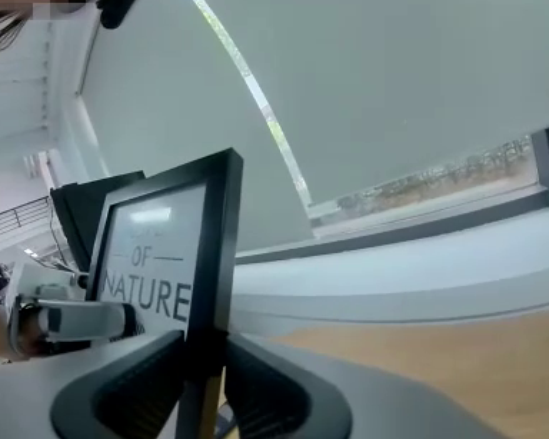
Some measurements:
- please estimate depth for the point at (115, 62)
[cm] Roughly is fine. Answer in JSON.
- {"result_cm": 105}
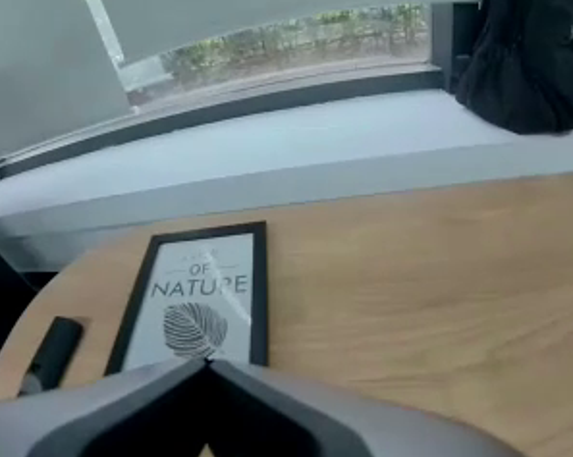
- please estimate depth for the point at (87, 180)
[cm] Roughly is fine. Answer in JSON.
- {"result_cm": 66}
